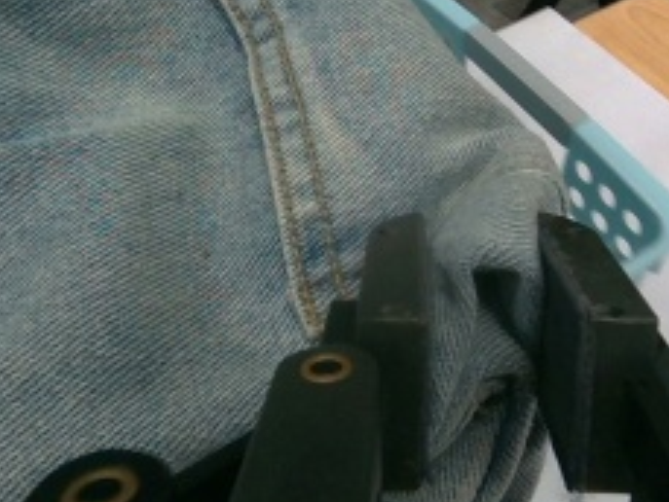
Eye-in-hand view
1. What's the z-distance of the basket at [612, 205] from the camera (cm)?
The depth is 23.3 cm.
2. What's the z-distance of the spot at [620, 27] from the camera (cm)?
The depth is 41.6 cm.
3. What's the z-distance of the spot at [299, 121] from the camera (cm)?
The depth is 13.5 cm.
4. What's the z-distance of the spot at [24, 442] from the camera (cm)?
The depth is 9.3 cm.
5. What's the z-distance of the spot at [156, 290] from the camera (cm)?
The depth is 10.6 cm.
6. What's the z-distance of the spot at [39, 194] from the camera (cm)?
The depth is 11.3 cm.
